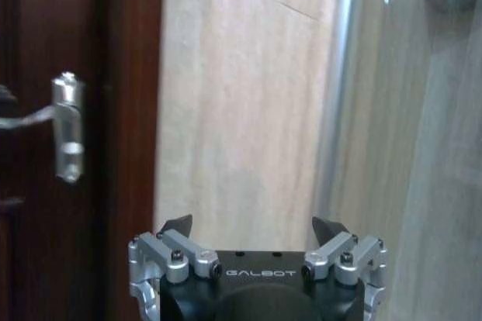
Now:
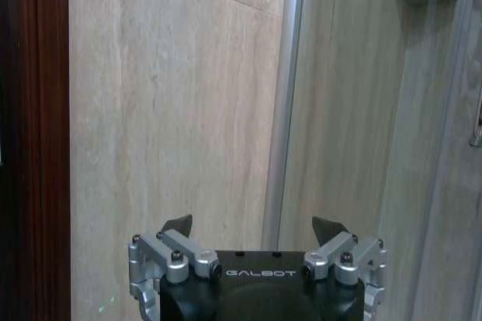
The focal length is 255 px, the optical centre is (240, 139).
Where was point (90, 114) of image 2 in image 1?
[172, 124]
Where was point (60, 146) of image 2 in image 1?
[149, 157]
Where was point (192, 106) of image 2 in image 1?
[257, 115]
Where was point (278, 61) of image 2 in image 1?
[327, 70]
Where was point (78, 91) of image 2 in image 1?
[163, 101]
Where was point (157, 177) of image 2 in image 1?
[224, 184]
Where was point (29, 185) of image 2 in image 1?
[121, 195]
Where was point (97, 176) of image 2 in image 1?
[175, 185]
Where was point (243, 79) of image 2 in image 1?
[298, 88]
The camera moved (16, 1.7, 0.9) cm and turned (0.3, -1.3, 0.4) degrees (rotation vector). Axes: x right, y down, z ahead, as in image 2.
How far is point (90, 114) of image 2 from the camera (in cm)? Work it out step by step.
Same point in image 1: (172, 124)
Lens distortion: small, but non-square pixels can throw off triangulation
Estimated depth ≈ 46.6 cm
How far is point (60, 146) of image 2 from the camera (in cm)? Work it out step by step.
Same point in image 1: (149, 157)
Lens distortion: small
With the camera's turn undone = (149, 157) rotated by (-0.3, 1.3, -0.4) degrees = (156, 159)
Parallax in x = 156 - 60 = 96 px
Pixels from centre = 156 - 240 = -84 px
Depth = (focal length * move right - pixels from centre * move ahead) / parallax = (255 * 16 - (-84) * 0.9) / 96 = (4080 - (-75.6)) / 96 = 4155.6 / 96 = 43.3 cm
